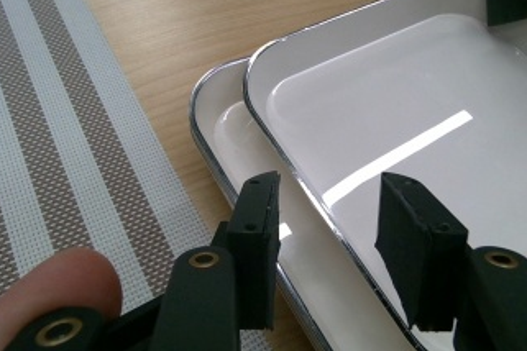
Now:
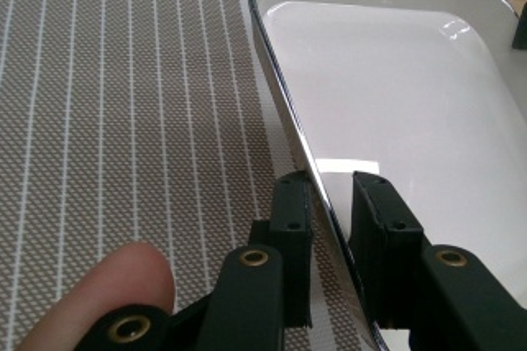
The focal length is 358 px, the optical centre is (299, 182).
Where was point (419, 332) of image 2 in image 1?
on the gripper
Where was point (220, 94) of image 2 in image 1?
out of view
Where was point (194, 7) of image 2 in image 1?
out of view
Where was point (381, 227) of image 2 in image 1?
on the gripper
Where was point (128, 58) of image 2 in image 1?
out of view
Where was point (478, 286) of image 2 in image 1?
on the gripper
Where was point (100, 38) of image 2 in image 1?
out of view
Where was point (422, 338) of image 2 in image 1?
on the gripper
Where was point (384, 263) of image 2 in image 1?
on the gripper
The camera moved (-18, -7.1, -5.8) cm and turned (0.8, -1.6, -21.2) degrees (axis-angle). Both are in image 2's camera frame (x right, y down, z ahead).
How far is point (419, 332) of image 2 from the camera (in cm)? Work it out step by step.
In image 1: it moves with the camera, so can't triangulate
Depth by eye ~ 7.2 cm
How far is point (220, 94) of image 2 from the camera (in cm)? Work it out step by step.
In image 1: out of view, so can't triangulate
Depth by eye ~ 18.3 cm
